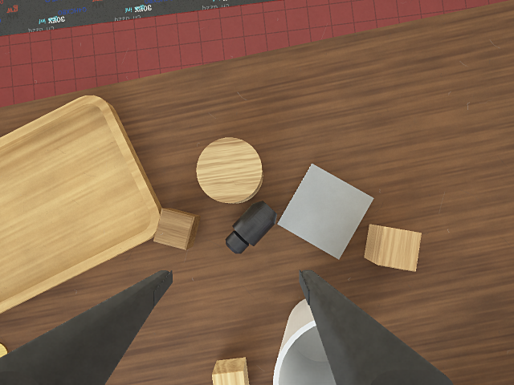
wrist-cam fingertip alignment to the plug at (250, 227) ... right by 6 mm, up by 8 mm
Aim at the cylinder at (230, 171) image vertical direction ... up
L/R of the block at (393, 247) w.r.t. gripper ... right
range to the tray at (69, 198) from gripper tips ... 197 mm
the tile at (325, 211) left/right of gripper ... right
in-plane offset from the tool axis to the cube at (230, 372) ... left by 9 mm, down by 100 mm
